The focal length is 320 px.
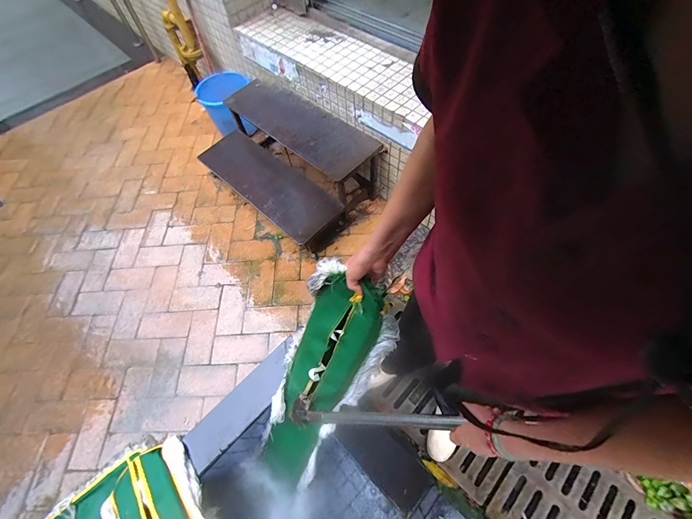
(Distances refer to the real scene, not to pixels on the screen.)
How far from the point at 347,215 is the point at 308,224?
0.241 meters

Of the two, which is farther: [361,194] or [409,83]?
[361,194]

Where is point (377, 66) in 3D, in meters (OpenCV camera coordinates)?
(0.132, -0.799, 1.322)

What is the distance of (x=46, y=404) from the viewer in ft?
3.998

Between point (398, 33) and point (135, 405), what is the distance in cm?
187.1

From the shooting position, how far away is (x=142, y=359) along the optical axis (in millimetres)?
1278

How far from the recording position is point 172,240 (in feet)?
5.075

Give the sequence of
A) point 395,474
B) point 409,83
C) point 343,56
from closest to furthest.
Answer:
1. point 395,474
2. point 409,83
3. point 343,56

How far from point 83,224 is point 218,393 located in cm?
116.8

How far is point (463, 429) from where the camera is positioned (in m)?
0.472

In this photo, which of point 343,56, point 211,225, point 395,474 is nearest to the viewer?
point 395,474

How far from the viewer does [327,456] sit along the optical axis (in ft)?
3.465

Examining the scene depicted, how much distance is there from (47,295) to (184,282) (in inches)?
24.28

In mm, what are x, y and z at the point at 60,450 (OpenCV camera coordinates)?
(-1028, 686, 1150)

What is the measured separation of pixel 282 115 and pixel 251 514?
1513mm

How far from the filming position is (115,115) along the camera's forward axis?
1.984m

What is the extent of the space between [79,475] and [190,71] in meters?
2.006

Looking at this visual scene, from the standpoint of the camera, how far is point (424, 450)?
3.549 ft

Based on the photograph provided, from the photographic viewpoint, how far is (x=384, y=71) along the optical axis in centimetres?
129.2

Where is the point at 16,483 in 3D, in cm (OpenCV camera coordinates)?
(-114.1, 77.4, 110.7)

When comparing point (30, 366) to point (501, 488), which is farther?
point (30, 366)

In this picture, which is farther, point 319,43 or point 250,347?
point 319,43

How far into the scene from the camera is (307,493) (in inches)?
39.68
